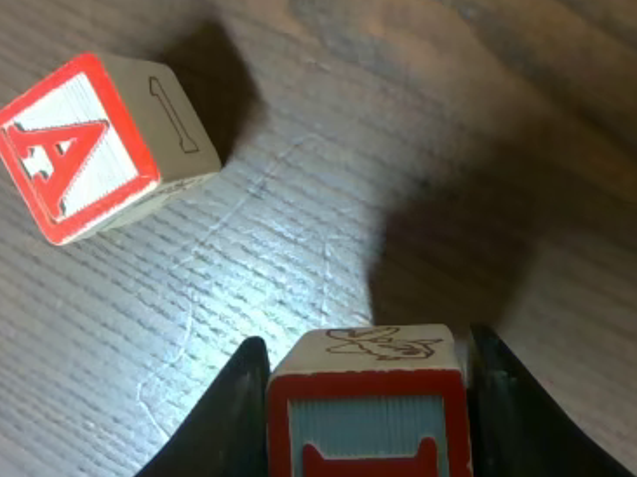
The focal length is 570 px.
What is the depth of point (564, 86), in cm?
12.1
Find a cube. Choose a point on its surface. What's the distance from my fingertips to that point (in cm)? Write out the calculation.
Where the fingertips would meet: pixel (352, 384), depth ~ 9.5 cm
Cube: pixel (101, 141), depth ~ 10.7 cm
Forward = object depth - fingertip depth = 10.7 - 9.5 = 1.2 cm
Right of the fingertips ~ -4.8 cm
Down from the fingertips ~ -4.2 cm
Straight-line distance = sqrt(forward**2 + right**2 + down**2) = sqrt(1.2**2 + (-4.8)**2 + (-4.2)**2) = 6.5 cm
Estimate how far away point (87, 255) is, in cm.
14.4
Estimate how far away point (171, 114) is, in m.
0.122
